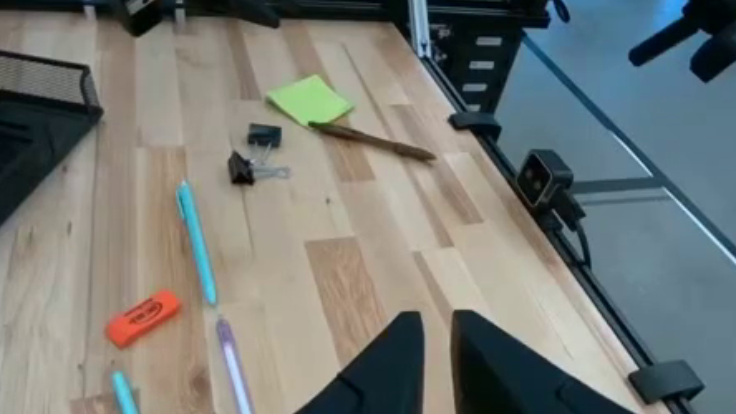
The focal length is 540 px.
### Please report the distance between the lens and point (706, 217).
2072 mm

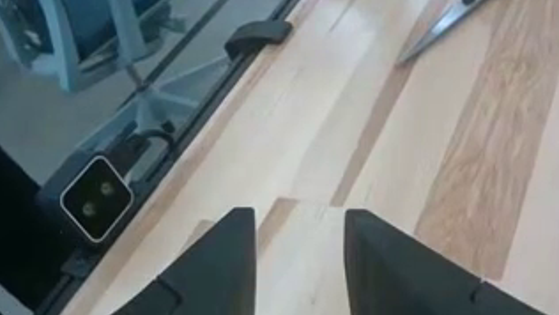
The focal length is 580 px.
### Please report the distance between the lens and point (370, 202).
319 mm

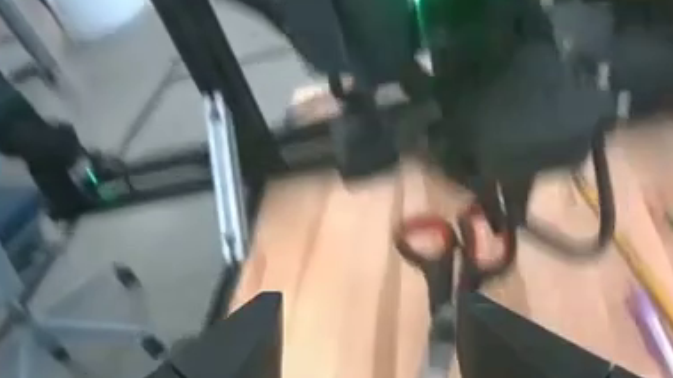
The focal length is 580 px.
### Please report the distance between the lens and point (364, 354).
392 mm

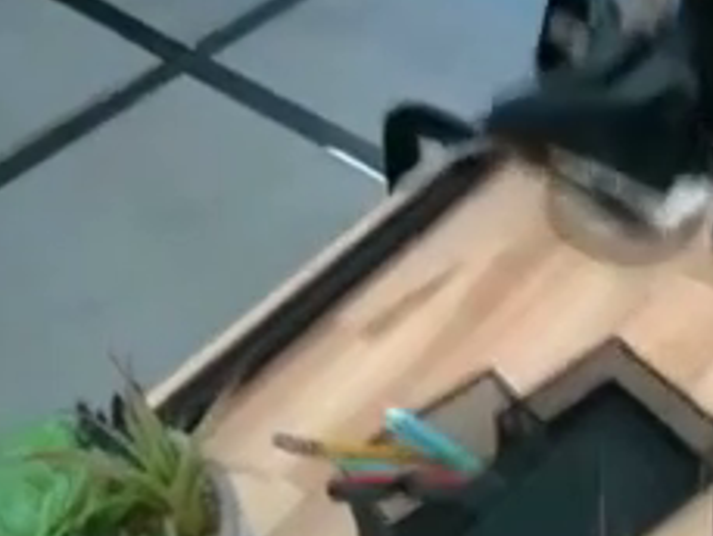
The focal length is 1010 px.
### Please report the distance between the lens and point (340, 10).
2586 mm

